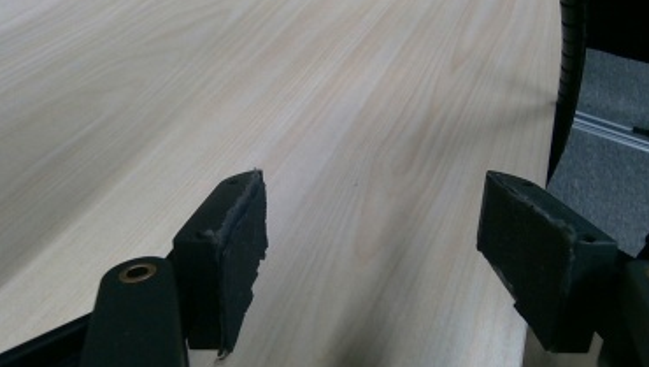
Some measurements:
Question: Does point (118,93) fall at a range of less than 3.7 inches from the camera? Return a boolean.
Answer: False

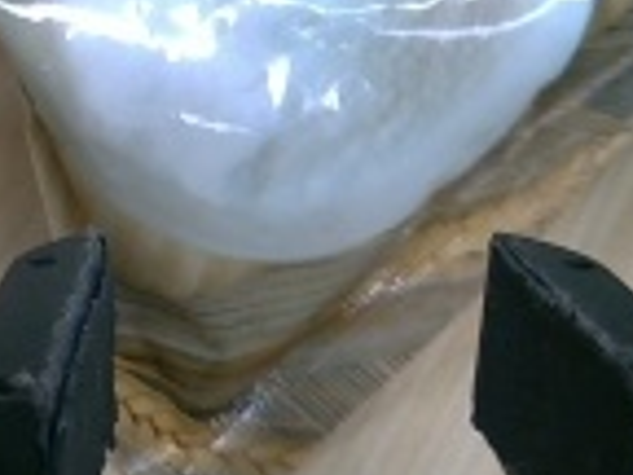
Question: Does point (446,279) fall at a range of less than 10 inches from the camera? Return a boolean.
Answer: True

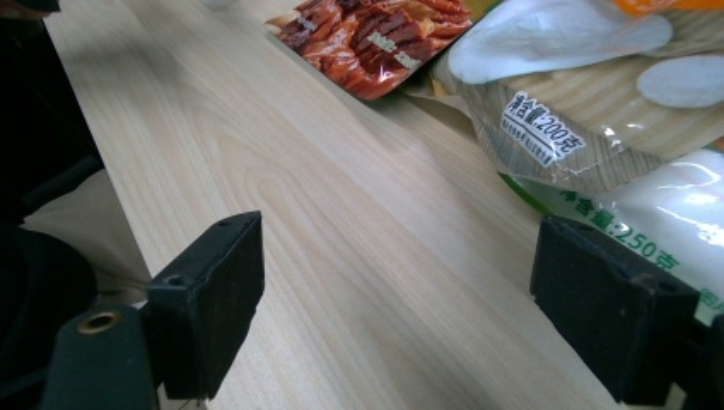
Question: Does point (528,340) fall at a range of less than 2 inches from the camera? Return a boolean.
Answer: False

